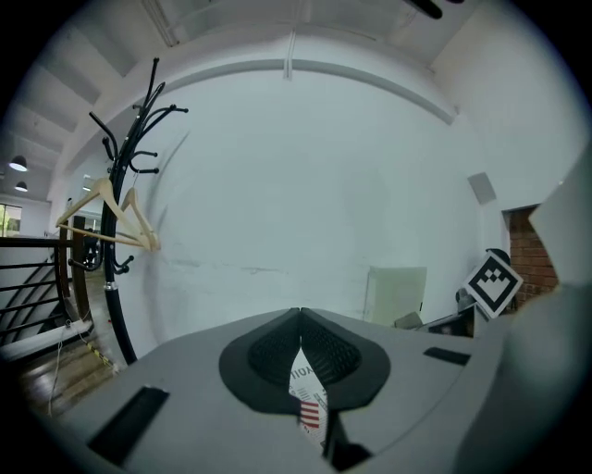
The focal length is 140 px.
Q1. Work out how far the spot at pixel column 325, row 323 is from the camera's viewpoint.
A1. I'd estimate 8.0cm.

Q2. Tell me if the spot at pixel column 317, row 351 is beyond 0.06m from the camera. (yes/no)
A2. Yes.

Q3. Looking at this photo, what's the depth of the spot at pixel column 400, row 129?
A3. It's roughly 52.3cm from the lens.

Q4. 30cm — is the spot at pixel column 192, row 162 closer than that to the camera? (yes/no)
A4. No.

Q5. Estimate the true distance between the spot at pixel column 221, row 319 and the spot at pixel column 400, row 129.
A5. ~120.1cm

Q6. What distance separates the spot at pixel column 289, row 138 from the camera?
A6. About 48.9cm from the camera.

